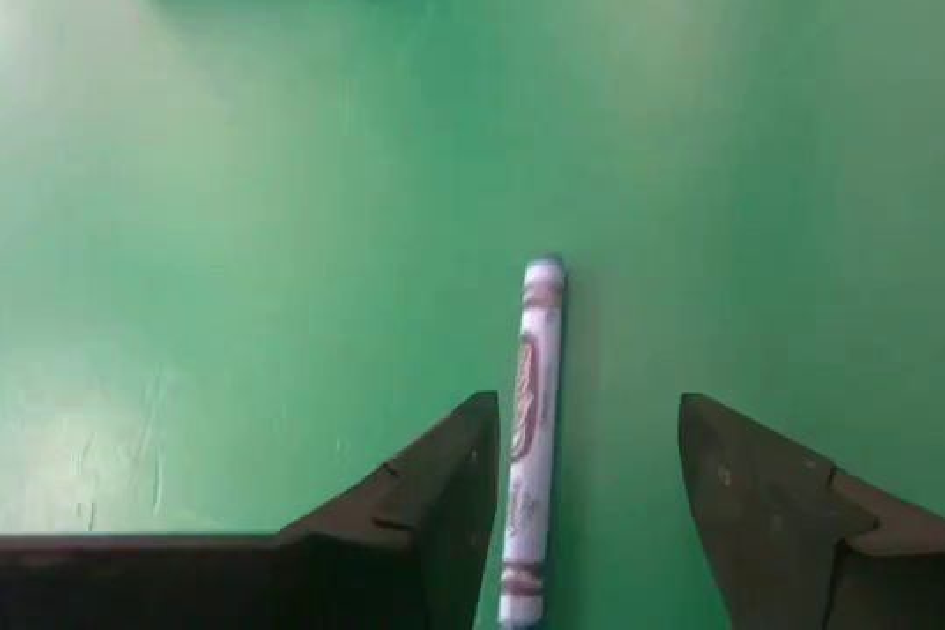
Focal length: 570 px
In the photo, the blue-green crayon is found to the left of the gripper.
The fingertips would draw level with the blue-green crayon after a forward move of 0.8 centimeters.
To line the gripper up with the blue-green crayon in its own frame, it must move 0.9 centimeters down.
